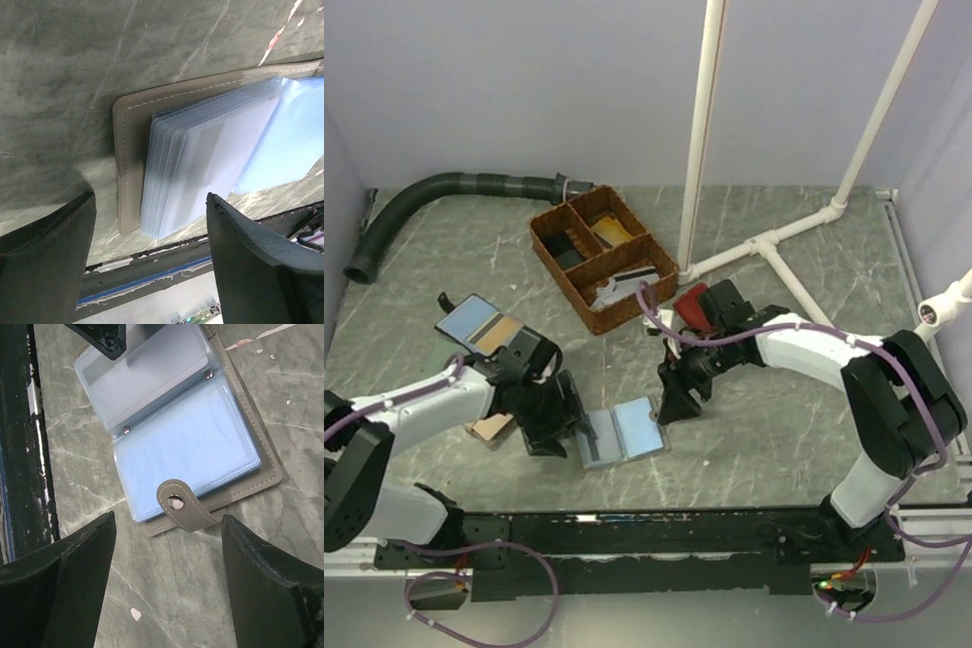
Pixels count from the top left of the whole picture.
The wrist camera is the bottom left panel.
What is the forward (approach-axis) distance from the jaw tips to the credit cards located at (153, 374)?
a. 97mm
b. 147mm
a. 97mm
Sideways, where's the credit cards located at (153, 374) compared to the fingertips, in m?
Left by 0.011m.
